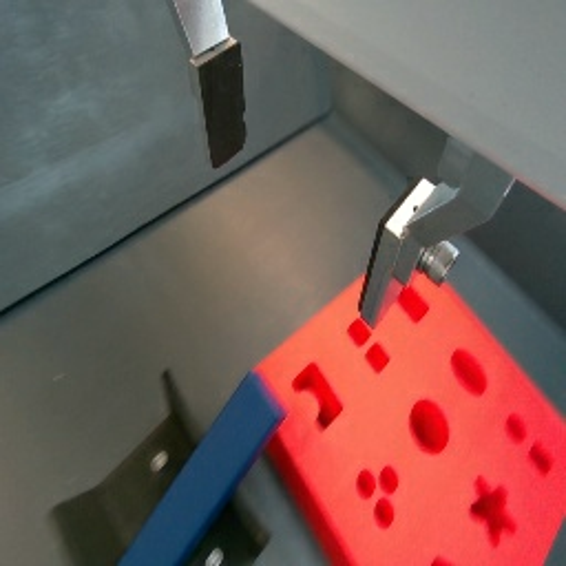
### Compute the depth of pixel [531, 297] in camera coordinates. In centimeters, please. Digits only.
45.2

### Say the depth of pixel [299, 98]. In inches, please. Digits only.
21.1

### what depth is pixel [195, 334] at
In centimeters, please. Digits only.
36.5

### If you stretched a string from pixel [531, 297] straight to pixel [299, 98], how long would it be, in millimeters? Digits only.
389

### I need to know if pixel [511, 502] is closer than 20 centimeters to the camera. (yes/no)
No.

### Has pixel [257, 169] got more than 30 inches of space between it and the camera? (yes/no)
No.

